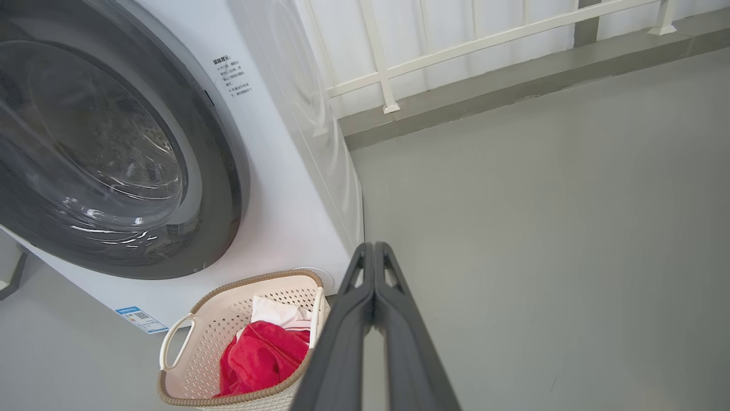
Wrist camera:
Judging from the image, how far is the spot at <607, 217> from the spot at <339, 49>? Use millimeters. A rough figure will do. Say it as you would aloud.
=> One thousand one hundred twenty-eight millimetres.
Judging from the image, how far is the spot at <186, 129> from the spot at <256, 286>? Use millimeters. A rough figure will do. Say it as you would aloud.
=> Three hundred thirty-two millimetres.
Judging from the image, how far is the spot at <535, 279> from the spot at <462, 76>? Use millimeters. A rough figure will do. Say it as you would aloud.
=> One thousand one hundred twenty-six millimetres.
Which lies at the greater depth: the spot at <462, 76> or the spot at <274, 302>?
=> The spot at <462, 76>.
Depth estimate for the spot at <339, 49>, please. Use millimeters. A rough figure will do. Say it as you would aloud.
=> One thousand one hundred sixty-seven millimetres.
